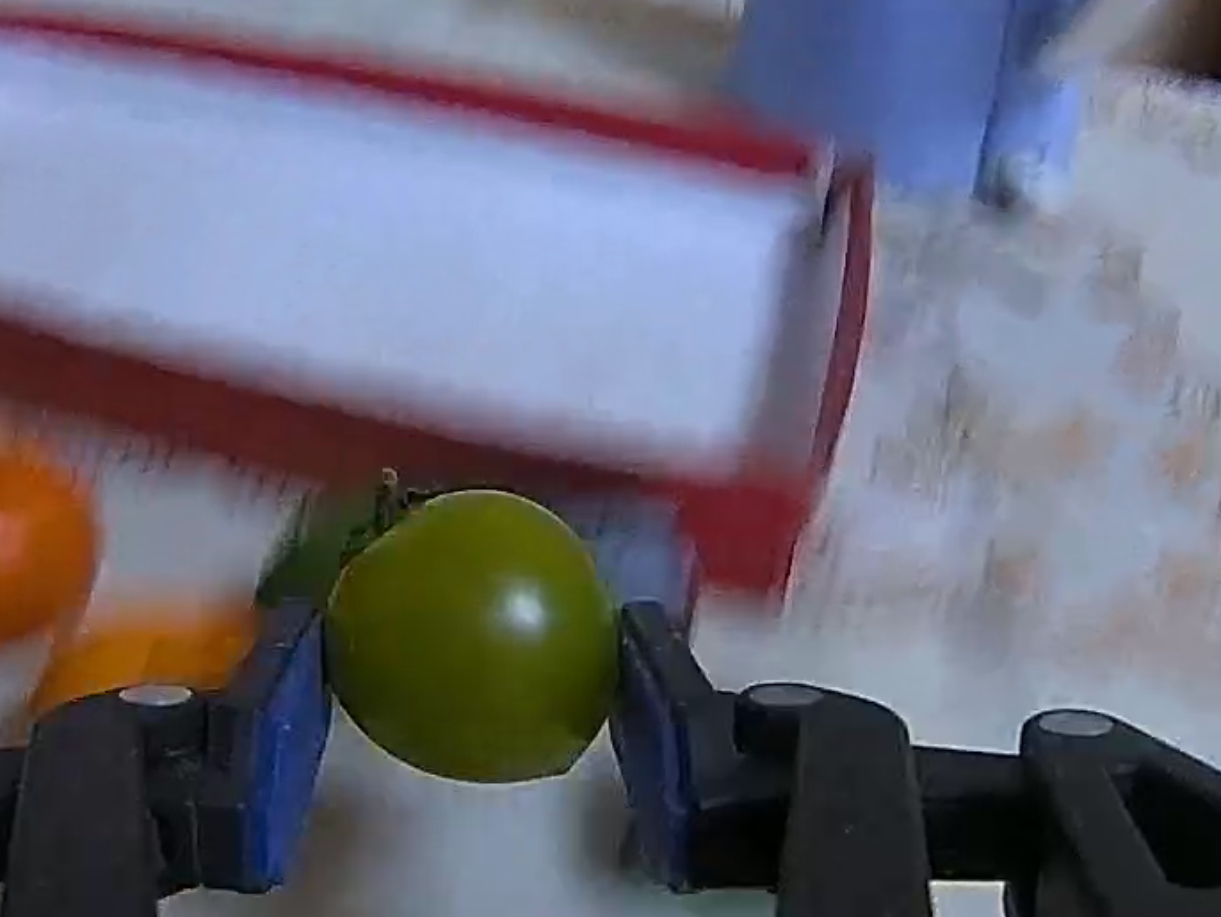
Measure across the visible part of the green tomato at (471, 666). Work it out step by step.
Actual span ≈ 3.0 cm
Edge pixels: (471, 492), (471, 782)
Span in the image = 782 - 492 = 290 px
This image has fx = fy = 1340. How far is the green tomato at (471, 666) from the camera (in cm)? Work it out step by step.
Depth = focal length · actual span / span in the image = 1340 · 3.0 / 290 = 13.9 cm
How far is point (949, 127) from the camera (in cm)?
47.3
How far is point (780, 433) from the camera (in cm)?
31.9
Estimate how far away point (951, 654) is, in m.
0.26
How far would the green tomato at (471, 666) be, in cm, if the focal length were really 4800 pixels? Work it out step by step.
Depth = focal length · actual span / span in the image = 4800 · 3.0 / 290 = 49.7 cm
